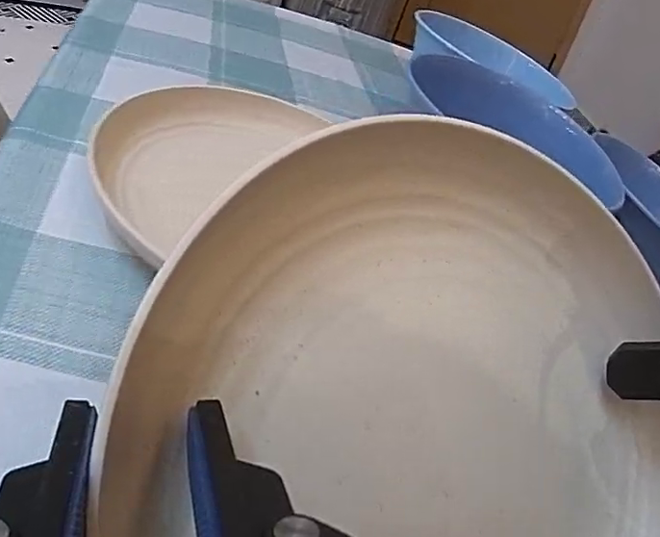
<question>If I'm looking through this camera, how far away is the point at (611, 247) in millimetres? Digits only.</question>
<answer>183</answer>
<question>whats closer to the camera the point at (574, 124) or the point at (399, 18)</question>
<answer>point at (574, 124)</answer>
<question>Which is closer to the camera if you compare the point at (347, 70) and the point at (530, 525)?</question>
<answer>point at (530, 525)</answer>
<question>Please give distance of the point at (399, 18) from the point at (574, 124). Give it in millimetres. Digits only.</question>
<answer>2691</answer>
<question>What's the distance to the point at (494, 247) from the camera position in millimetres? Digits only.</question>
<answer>181</answer>
